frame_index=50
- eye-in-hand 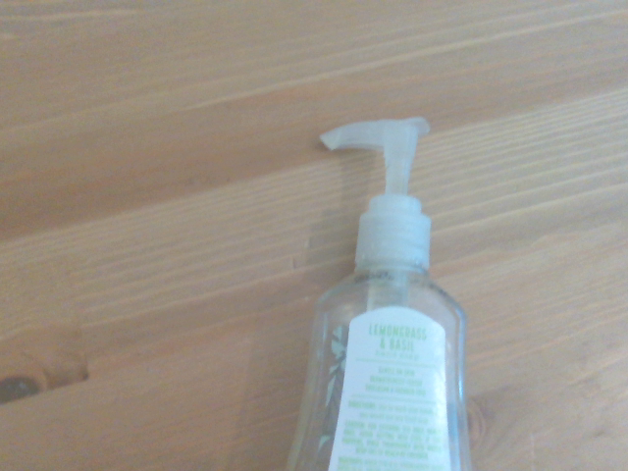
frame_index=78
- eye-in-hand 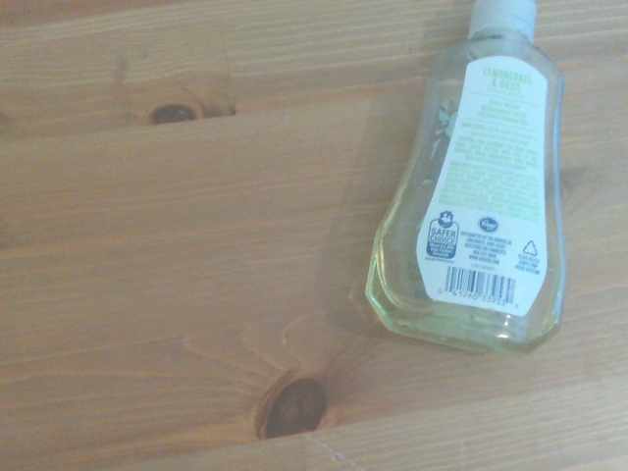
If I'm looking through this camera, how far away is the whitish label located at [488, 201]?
Approximately 0.225 m
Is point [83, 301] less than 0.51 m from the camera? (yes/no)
Yes
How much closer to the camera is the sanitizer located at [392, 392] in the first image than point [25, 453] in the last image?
0.034 m
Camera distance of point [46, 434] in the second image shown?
Approximately 0.232 m
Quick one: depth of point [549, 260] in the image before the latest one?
Approximately 0.250 m
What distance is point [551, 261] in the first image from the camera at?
Approximately 0.250 m
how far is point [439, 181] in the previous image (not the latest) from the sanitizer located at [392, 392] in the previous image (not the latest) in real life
Approximately 0.099 m
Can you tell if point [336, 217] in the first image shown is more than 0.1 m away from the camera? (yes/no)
Yes
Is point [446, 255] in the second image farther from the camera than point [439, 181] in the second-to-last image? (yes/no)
No
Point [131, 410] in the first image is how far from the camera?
Approximately 0.223 m
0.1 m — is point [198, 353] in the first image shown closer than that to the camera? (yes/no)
No
